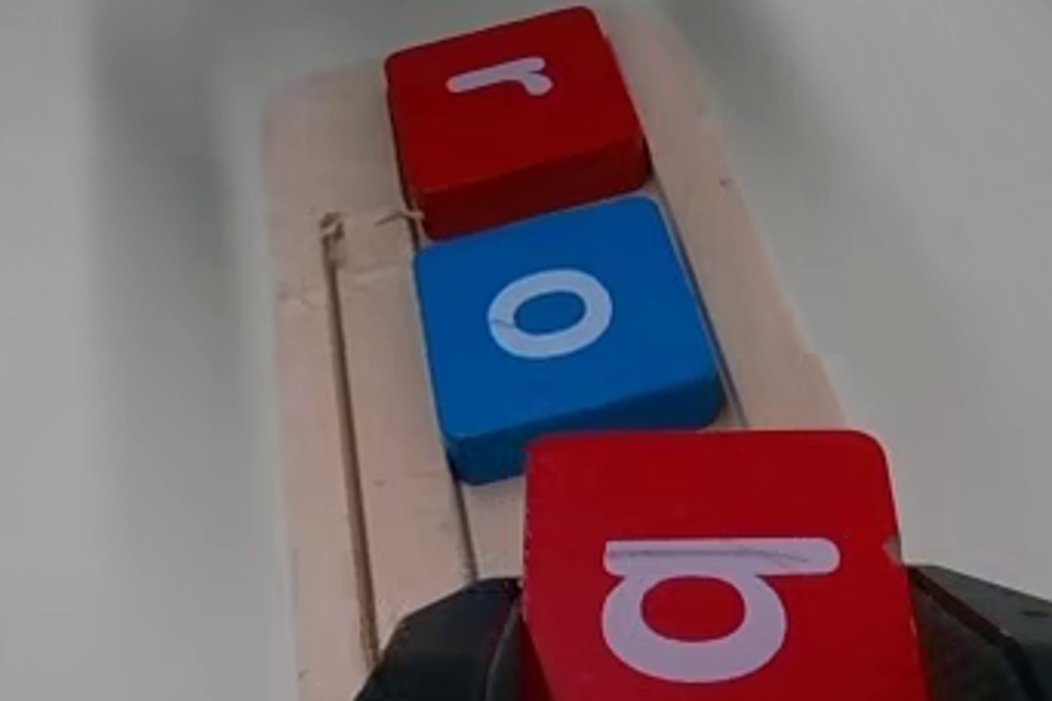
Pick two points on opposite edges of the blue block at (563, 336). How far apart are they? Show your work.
Actual size ≈ 2.8 cm
Endpoints: (432, 369), (695, 304)
Size in pixels = √((695 - 432)² + (369 - 304)²) = 271 px
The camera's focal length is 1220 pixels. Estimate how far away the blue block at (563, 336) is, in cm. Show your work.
Depth = focal length · actual size / size in pixels = 1220 · 2.8 / 271 = 12.6 cm
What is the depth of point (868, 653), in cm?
9.4
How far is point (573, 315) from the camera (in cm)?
12.8
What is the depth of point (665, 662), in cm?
9.3
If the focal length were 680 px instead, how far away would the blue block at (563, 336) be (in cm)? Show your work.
Depth = focal length · actual size / size in pixels = 680 · 2.8 / 271 = 7.0 cm
